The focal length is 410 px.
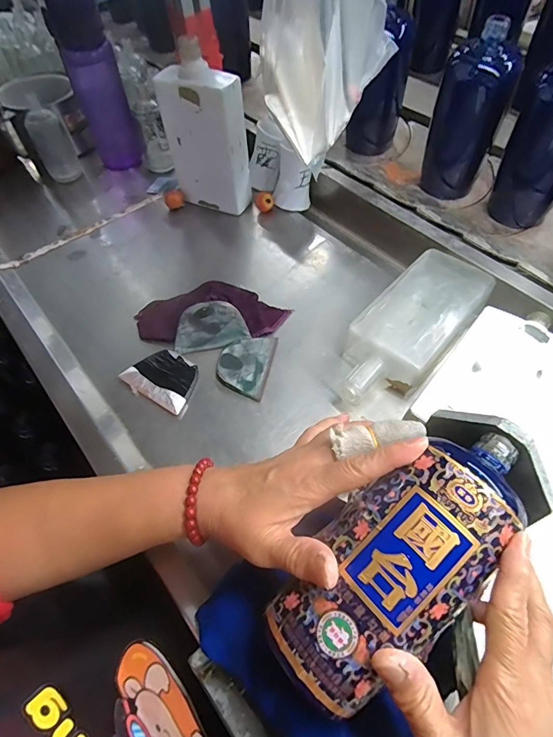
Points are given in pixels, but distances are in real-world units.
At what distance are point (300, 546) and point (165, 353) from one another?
294 mm

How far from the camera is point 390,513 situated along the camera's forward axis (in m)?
0.24

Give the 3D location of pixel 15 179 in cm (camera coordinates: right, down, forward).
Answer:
(-44.4, -32.2, 69.4)

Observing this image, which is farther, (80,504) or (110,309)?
(110,309)

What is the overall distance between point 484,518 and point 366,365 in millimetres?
209

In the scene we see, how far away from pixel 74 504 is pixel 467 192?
24.07 inches

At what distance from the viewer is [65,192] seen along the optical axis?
66.4 centimetres

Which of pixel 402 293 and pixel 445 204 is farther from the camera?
pixel 445 204

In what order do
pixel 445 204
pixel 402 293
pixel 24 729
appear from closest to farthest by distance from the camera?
1. pixel 24 729
2. pixel 402 293
3. pixel 445 204

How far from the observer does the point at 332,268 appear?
0.55 m

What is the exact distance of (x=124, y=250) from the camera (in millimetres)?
589

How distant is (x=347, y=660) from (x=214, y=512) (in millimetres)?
115

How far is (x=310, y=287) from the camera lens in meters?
0.53

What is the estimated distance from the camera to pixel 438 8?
2.291 ft

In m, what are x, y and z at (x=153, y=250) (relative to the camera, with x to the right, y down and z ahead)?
(-0.176, -0.168, 0.583)

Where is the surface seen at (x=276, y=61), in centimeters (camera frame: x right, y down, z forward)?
(0.0, -27.7, 36.9)

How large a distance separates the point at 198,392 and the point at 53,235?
0.37 m

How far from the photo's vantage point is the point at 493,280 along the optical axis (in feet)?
1.52

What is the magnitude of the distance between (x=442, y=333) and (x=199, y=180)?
1.362 feet

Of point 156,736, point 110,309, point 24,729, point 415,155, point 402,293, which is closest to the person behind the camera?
point 24,729

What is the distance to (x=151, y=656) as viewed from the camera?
314 millimetres

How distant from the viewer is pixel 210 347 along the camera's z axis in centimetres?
47.5

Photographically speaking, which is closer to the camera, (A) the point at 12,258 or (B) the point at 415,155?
(A) the point at 12,258
